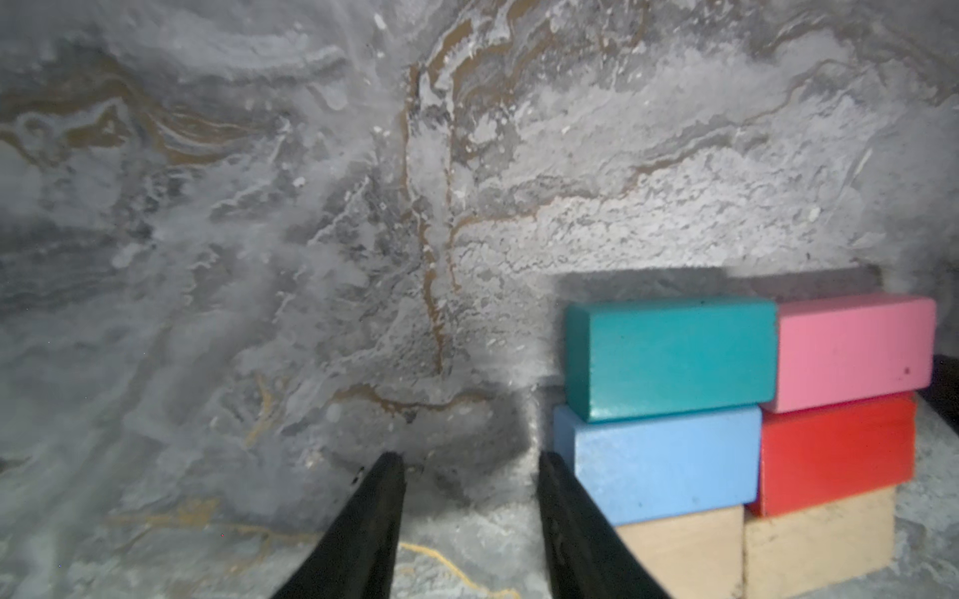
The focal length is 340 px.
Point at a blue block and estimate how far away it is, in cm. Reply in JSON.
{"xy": [664, 466], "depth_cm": 9.6}
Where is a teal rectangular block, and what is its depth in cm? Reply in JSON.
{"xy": [661, 356], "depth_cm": 9.3}
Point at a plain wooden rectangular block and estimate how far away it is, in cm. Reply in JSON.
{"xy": [814, 547], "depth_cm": 10.9}
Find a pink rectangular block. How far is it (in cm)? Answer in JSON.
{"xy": [854, 344], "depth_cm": 10.3}
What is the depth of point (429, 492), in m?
0.102
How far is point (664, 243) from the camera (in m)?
0.106
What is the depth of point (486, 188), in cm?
9.6
